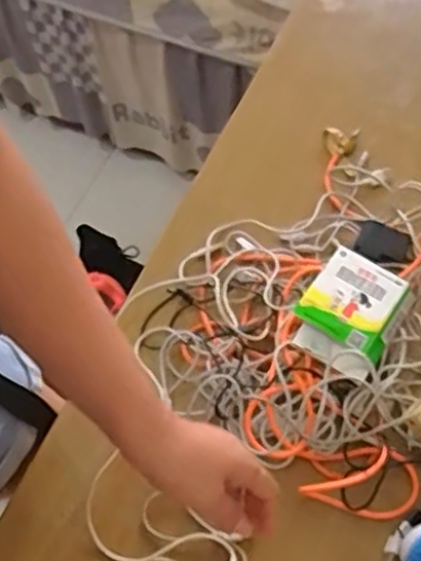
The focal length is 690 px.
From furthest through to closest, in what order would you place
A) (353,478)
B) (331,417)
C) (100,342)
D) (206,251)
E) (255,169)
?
1. (255,169)
2. (206,251)
3. (331,417)
4. (353,478)
5. (100,342)

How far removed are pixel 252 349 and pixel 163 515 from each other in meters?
0.180

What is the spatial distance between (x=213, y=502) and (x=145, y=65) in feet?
3.295

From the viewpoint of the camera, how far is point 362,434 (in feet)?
2.067

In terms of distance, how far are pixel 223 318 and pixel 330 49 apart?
0.403 metres

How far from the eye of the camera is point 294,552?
1.966 feet

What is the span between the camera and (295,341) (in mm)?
655

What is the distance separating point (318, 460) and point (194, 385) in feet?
0.474

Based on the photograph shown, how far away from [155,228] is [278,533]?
40.73 inches

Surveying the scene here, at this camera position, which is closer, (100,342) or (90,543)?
(100,342)

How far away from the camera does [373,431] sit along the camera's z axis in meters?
0.617

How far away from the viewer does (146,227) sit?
1.574 meters

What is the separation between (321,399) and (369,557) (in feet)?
0.498

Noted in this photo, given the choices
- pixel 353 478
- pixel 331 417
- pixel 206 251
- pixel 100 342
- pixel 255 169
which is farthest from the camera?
pixel 255 169

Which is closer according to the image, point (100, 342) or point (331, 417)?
point (100, 342)

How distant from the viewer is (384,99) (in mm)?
858

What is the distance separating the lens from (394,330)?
0.652 metres

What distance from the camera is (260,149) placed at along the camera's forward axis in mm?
927

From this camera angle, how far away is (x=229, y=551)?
1.940 ft

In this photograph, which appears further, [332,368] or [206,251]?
[206,251]

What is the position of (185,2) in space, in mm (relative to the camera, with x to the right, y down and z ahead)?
(-33, -422, 1169)

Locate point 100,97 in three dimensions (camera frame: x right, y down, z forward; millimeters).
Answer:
(-204, -339, 1425)

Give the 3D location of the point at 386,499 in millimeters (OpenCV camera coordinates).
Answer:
(160, 200, 601)
